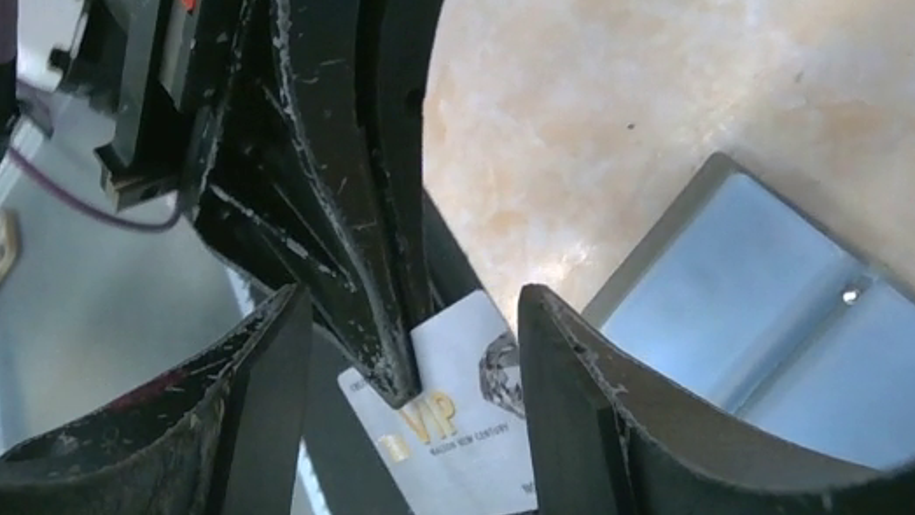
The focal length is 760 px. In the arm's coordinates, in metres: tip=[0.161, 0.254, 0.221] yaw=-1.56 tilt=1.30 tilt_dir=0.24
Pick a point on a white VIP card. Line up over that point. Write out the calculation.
White VIP card: pixel (452, 442)
Going straight down, the gripper lands at: (735, 384)
Gap right in the picture ≈ -0.032 m
Gap up in the picture ≈ -0.025 m
Picture right, in the arm's axes = (cos(yaw), sin(yaw)) = (cos(-1.56), sin(-1.56)) = (0.011, -1.000)
Picture up, in the arm's axes = (-sin(yaw), cos(yaw)) = (1.000, 0.011)
Move = gap right × picture right + gap up × picture up = -0.032 × (0.011, -1.000) + (-0.025) × (1.000, 0.011) = (-0.025, 0.032) m
New position = tip + move = (0.161, 0.254) + (-0.025, 0.032) = (0.136, 0.286) m
Distance to move = √((-0.025)² + 0.032²) = 0.041 m
Lined up to begin with (within 0.02 m)? 0.041 ≥ 0.02, so no
